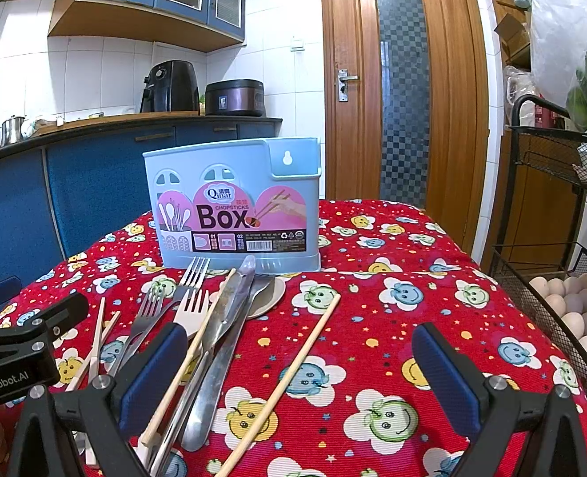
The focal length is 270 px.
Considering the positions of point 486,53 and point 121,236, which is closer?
point 121,236

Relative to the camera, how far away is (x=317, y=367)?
0.156m

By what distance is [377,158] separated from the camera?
1.337m

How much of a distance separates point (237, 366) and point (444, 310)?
6.61 inches

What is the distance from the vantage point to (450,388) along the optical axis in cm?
6.9

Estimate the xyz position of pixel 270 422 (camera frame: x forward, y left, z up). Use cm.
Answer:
(12.1, 1.3, -9.7)

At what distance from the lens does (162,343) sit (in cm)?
8.6

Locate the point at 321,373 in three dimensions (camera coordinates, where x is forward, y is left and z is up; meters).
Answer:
(0.152, -0.017, -0.082)

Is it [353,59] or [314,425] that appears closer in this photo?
[314,425]

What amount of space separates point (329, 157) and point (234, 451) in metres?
1.452

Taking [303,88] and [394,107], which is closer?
[394,107]

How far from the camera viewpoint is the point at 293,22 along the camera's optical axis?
1.211m

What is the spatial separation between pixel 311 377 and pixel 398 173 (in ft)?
4.492

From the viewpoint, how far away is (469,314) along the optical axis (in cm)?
18.6

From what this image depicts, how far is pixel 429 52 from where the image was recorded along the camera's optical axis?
40.02 inches

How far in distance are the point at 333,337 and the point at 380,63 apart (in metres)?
1.422

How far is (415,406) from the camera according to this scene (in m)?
0.118

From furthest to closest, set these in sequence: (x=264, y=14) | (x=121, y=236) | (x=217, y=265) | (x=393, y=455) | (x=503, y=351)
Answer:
(x=264, y=14)
(x=121, y=236)
(x=217, y=265)
(x=503, y=351)
(x=393, y=455)

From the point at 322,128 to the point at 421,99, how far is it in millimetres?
565

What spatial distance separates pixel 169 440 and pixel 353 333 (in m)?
0.142

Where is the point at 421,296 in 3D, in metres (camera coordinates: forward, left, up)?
(0.215, -0.111, -0.050)

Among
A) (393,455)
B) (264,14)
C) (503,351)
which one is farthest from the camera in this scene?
(264,14)

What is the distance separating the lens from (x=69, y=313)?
118 millimetres
